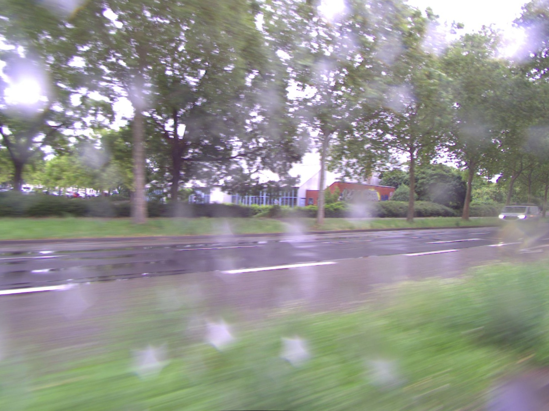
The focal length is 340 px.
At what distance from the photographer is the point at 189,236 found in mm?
14338

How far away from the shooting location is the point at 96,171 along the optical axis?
2940 centimetres

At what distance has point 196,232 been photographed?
14844 mm

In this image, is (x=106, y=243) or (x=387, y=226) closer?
(x=106, y=243)

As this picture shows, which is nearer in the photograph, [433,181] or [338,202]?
[338,202]

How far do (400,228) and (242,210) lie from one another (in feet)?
38.4

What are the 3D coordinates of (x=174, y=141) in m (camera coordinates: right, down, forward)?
(-7.55, -4.68, 25.29)

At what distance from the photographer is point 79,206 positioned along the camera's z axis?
2042 cm

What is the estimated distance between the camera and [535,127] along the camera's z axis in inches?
1055

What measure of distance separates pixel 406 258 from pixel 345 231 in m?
11.4

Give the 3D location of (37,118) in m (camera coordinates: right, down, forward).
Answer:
(-15.68, -5.56, 21.67)

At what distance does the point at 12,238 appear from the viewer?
10782 mm

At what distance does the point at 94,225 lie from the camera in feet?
46.3

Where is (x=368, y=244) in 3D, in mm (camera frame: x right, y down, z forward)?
(3286, 1337, 12081)

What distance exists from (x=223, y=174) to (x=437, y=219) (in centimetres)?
1931

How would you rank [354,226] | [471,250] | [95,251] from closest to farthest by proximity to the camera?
[95,251] < [471,250] < [354,226]

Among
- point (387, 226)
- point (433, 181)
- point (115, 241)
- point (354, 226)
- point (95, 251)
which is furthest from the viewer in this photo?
point (433, 181)

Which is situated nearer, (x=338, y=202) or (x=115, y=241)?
(x=115, y=241)

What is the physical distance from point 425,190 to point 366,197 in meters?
9.62

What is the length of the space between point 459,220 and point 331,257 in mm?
25576

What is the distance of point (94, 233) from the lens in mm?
12515

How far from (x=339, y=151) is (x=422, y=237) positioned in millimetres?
13233

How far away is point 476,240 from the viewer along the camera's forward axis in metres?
14.9
